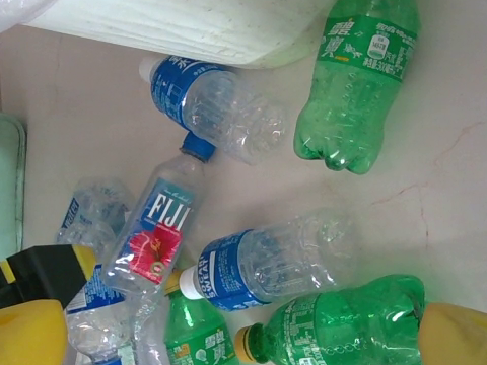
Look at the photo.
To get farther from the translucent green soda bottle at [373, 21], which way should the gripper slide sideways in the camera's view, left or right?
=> Left.
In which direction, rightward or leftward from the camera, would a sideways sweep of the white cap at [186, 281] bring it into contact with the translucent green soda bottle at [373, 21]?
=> Rightward.
